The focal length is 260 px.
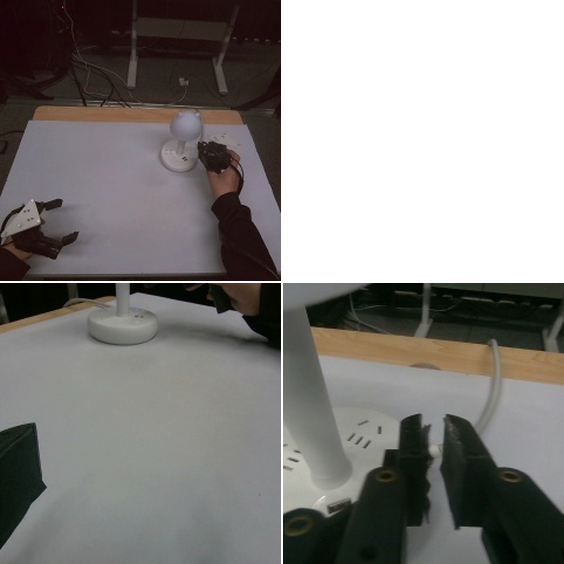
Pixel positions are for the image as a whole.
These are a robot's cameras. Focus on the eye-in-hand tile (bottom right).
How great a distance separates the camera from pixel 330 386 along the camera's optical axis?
250 millimetres

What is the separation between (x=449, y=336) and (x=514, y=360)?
4.641ft

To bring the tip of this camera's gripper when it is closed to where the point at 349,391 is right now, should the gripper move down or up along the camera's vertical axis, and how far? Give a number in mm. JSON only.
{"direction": "up", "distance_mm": 38}

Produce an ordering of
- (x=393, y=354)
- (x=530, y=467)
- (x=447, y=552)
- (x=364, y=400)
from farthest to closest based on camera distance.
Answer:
1. (x=393, y=354)
2. (x=364, y=400)
3. (x=530, y=467)
4. (x=447, y=552)

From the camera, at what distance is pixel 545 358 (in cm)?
33.8

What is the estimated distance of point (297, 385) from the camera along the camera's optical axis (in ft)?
0.305

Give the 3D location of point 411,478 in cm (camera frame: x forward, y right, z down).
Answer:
(7.4, -0.4, 1.6)

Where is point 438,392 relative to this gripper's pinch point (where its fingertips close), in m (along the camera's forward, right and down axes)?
(0.140, 0.012, -0.037)

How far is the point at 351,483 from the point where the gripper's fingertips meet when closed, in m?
0.062

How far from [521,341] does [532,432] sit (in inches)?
64.22

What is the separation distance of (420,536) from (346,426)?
0.087 metres

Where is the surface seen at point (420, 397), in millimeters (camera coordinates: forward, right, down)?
(246, -3, -25)

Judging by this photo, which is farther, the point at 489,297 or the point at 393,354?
the point at 489,297

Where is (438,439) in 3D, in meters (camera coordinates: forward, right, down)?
(0.212, 0.012, 0.013)

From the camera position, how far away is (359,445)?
0.541ft

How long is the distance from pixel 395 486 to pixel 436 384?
20.4cm

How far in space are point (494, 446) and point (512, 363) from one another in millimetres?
161

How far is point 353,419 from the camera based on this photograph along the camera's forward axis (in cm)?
18.1

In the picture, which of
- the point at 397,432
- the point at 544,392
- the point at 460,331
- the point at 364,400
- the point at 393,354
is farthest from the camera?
the point at 460,331

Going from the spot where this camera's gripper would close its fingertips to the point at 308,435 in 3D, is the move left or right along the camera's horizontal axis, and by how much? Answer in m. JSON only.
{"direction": "left", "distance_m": 0.054}

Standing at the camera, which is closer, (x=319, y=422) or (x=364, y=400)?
(x=319, y=422)

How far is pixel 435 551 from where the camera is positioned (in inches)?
6.01

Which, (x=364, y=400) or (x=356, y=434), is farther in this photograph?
(x=364, y=400)

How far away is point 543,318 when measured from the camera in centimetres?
189.1

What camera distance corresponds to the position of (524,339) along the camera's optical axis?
1684mm

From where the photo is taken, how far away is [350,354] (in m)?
0.328

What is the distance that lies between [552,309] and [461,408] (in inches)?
84.24
